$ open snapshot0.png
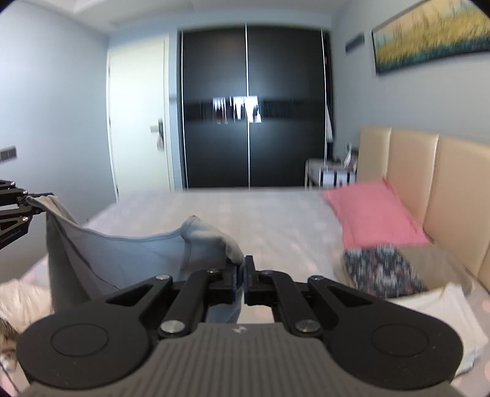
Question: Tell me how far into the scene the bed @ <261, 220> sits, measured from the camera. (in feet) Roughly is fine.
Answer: 4 feet.

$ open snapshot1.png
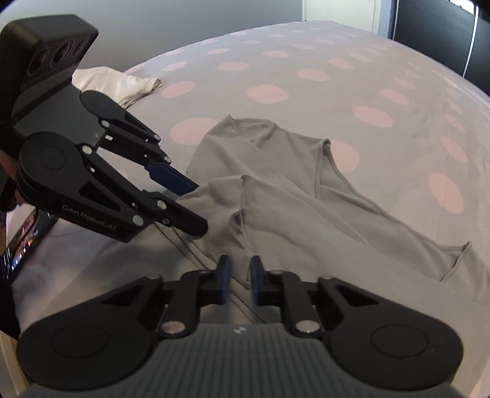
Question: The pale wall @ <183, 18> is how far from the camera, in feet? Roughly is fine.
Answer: 4 feet.

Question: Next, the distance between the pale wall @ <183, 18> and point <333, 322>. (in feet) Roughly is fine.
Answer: 6 feet.

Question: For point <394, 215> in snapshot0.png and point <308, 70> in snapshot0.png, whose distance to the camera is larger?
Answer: Point <308, 70> in snapshot0.png.

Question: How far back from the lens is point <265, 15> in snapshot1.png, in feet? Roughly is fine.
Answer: 5 feet.

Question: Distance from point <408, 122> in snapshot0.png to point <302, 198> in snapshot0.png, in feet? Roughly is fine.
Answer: 3 feet.

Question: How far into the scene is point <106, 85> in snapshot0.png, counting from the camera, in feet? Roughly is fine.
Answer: 8 feet.

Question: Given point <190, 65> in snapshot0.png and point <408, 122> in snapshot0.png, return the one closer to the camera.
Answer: Point <408, 122> in snapshot0.png.

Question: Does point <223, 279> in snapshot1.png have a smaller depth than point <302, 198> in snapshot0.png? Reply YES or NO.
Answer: YES.

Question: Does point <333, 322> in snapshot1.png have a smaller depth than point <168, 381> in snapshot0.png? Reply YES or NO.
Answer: NO.

